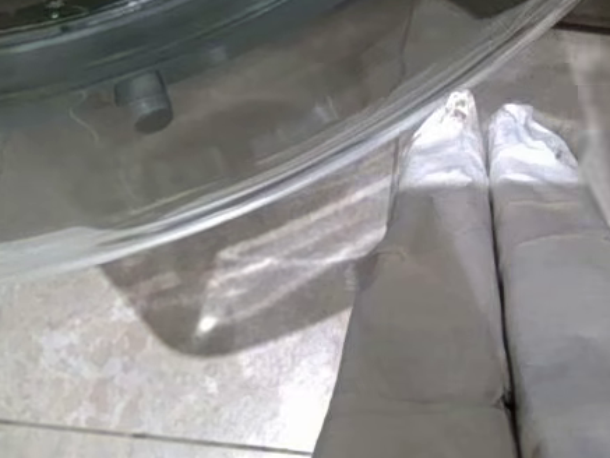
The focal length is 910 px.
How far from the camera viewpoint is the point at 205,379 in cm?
74.4

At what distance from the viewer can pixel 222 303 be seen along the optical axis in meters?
0.76

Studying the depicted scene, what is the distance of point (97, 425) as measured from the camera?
2.432ft

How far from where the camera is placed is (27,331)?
766 mm

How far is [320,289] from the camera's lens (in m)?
0.76

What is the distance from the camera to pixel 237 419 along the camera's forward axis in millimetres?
734

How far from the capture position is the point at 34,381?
0.75 m

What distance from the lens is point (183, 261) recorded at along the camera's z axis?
2.534ft
